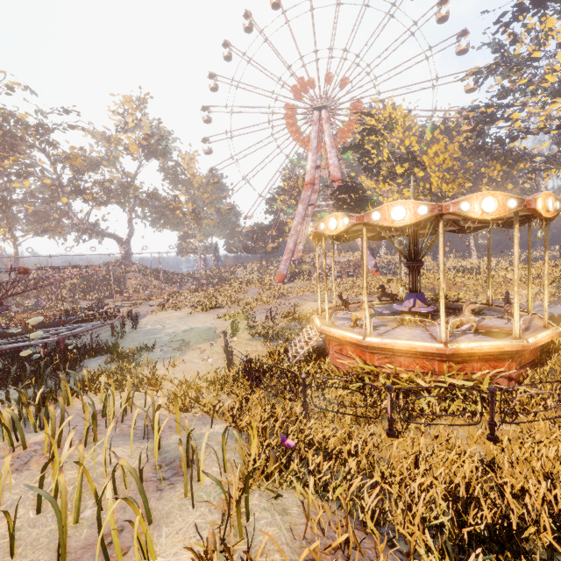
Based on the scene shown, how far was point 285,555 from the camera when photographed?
289cm

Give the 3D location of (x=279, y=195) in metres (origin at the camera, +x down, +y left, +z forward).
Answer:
(-17.64, 0.27, 57.91)

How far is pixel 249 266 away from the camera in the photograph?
252 ft

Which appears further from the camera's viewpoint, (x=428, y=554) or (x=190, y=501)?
(x=190, y=501)

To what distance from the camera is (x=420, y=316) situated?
10.4 metres

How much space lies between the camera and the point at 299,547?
2973mm

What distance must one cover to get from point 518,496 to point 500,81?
145 ft

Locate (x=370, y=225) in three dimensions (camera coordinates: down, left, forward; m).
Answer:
(-1.63, -2.68, 8.36)

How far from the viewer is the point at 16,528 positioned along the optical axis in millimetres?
3814

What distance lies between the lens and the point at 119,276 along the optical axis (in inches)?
1721

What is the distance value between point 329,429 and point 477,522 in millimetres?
3405

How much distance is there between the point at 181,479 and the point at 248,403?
3605 mm

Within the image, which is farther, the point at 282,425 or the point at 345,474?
the point at 282,425

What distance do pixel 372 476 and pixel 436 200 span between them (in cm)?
3133

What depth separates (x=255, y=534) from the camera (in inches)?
123

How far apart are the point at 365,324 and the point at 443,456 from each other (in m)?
4.13

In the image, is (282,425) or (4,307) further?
(4,307)

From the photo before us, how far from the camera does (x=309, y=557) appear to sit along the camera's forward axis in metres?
2.87

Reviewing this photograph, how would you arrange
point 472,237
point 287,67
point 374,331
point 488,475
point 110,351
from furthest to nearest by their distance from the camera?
point 472,237 > point 287,67 > point 110,351 > point 374,331 > point 488,475

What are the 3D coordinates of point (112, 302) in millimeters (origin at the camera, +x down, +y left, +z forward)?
(2734, 20534, 34312)

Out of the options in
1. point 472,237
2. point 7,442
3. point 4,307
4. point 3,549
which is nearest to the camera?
point 3,549

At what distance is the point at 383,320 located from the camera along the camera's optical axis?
10.9 metres

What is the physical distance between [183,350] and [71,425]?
241 inches
